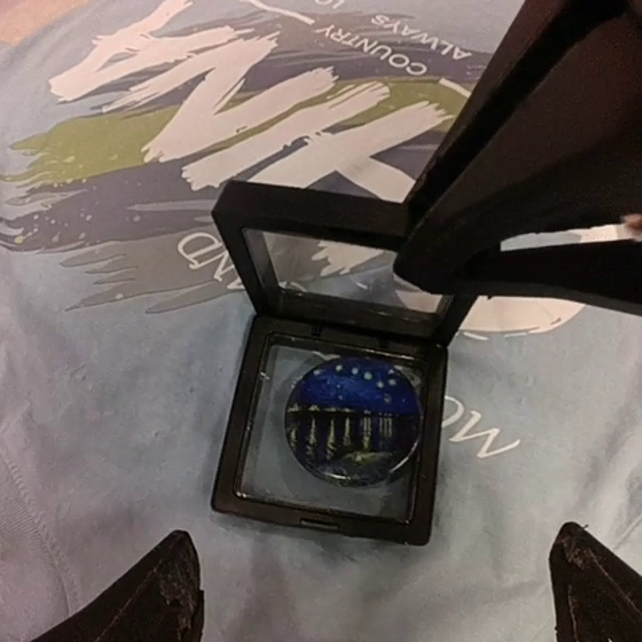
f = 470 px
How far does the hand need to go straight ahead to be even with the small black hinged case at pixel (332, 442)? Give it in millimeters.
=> ~48 mm
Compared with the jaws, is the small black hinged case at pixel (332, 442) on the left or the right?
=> left
